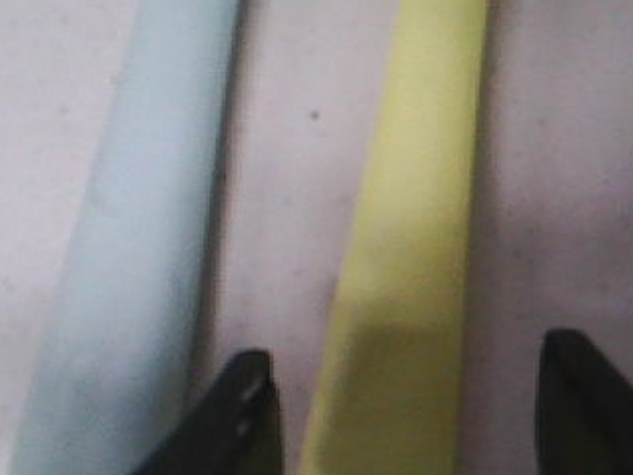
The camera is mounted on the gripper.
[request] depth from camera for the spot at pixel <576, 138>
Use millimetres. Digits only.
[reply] 139
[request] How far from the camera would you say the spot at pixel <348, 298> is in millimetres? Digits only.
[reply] 134
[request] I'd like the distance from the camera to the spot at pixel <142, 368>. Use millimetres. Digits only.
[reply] 144
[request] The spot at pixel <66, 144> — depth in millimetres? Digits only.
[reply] 146
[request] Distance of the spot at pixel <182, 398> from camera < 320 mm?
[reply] Yes.
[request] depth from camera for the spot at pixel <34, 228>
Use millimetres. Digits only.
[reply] 148
